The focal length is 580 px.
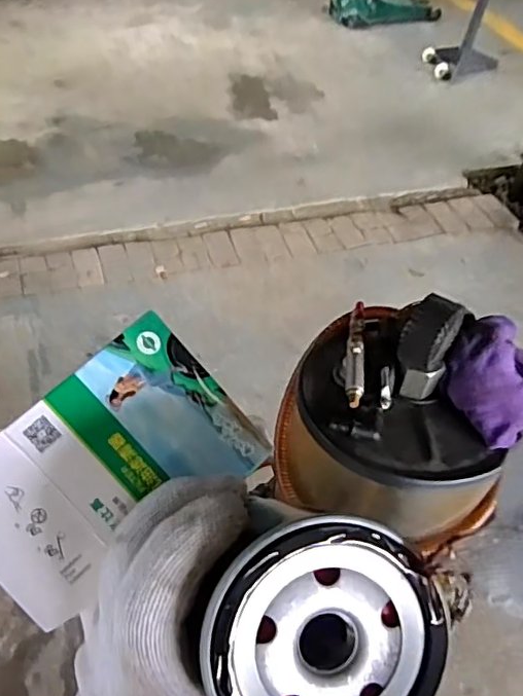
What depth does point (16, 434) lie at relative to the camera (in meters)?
0.210

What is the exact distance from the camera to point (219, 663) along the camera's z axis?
0.489 ft

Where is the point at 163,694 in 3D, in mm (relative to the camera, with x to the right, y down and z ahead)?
(-30, 108, 162)

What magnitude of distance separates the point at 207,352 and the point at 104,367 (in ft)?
6.691

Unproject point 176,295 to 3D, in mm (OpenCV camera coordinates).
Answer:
(-378, -206, 2544)

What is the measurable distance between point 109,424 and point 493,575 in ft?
0.463

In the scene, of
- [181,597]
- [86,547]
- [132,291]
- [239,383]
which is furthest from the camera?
[132,291]

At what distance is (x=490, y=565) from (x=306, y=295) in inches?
97.19

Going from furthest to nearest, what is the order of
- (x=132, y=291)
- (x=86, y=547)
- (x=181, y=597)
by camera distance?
(x=132, y=291) → (x=86, y=547) → (x=181, y=597)

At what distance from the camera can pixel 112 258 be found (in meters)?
2.688

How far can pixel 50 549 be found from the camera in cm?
19.9

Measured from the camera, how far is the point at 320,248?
2.922 meters

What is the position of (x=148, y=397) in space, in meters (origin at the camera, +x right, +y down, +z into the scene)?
(-0.047, 0.020, 0.234)

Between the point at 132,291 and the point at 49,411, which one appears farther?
the point at 132,291

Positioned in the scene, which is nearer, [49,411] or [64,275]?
[49,411]

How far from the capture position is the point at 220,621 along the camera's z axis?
0.498 feet

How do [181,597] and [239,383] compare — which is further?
[239,383]

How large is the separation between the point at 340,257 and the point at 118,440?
2705 millimetres

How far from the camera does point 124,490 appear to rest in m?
0.217

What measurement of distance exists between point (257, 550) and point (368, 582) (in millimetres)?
37

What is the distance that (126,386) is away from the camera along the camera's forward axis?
9.14 inches

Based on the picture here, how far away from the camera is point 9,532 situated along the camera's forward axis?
0.640 feet

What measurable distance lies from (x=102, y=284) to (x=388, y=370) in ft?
6.769
